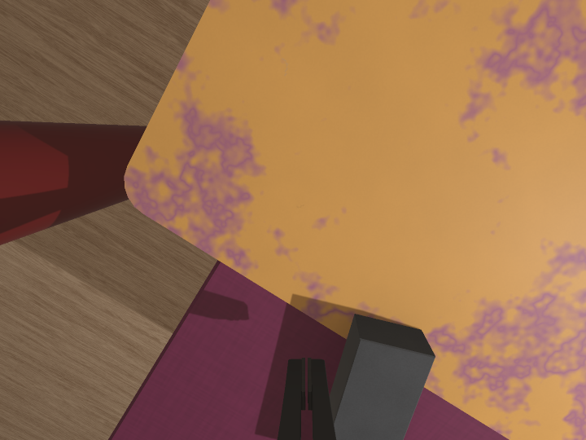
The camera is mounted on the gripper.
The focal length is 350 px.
How much more distant from the viewpoint is the surface at x=190, y=388 than the surface at x=300, y=151?
38 millimeters

From the camera's point of view, is the block at pixel x=379, y=380 more than 70 millimeters away? Return a boolean.
true

Which one is closer up, the surface at x=417, y=99 or the surface at x=59, y=100?
the surface at x=417, y=99

Find the distance between the surface at x=516, y=209 and the camera.
163 millimeters

Quick one: depth of the surface at x=223, y=186?
169 millimeters

